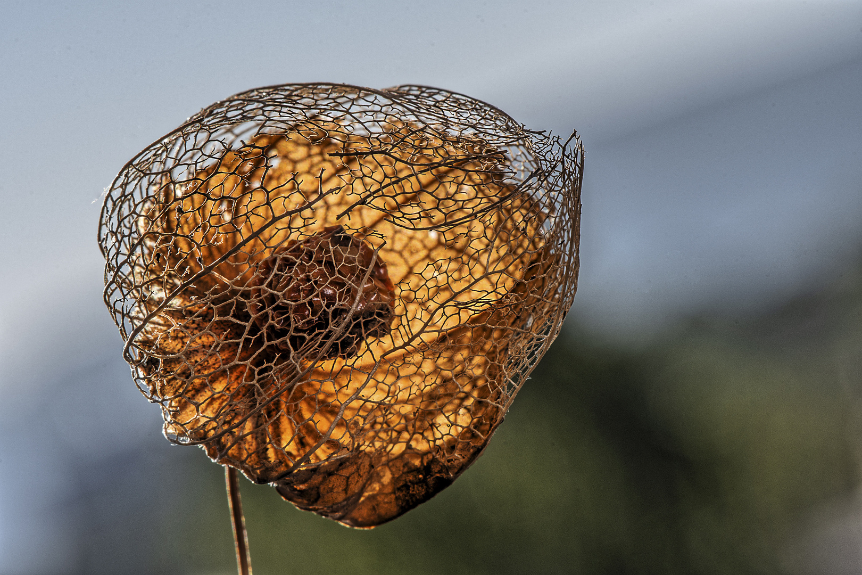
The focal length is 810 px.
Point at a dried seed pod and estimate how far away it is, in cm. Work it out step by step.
Pixel: (344, 285)
Opposite edges: (116, 322), (578, 236)
Size in pixels = √((578 − 116)² + (322 − 236)²) = 470 px
Actual size ≈ 4.3 cm
Depth = focal length × actual size ÷ size in pixels = 810 × 4.3 ÷ 470 = 7.4 cm
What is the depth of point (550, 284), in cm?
7.6
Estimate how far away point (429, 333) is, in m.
0.075
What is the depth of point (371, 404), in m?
0.075
